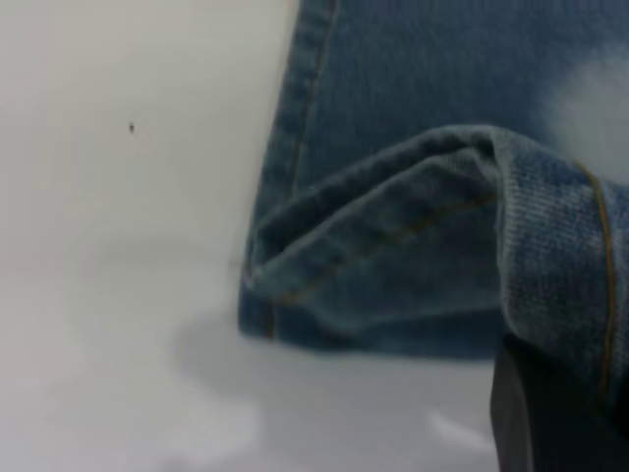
### From the camera, how far is the surface at (45, 440) (inches)? No need to be exact.
8

### What's the distance to the surface at (5, 44) from the camera position (inches)? No need to be exact.
9

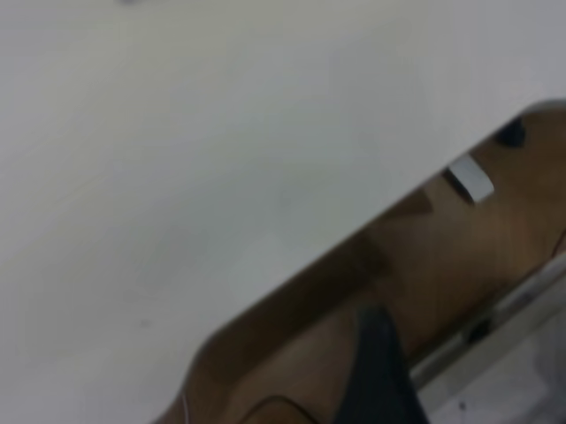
### From the camera, how far is the surface at (54, 85) (inches)? No need to be exact.
16

### What's the distance to the surface at (402, 409) from the camera position (inches)? No need to be exact.
3

